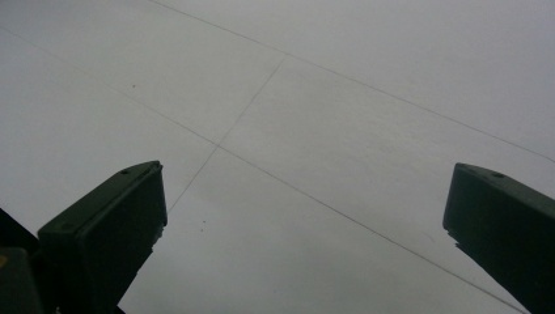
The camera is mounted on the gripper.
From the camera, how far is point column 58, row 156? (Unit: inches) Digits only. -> 8.0
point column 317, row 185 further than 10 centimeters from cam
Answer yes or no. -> yes
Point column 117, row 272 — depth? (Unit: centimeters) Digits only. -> 6.8
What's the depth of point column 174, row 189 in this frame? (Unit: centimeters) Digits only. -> 18.6
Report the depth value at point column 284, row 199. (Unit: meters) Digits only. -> 0.178
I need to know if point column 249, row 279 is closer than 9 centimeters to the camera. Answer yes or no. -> no
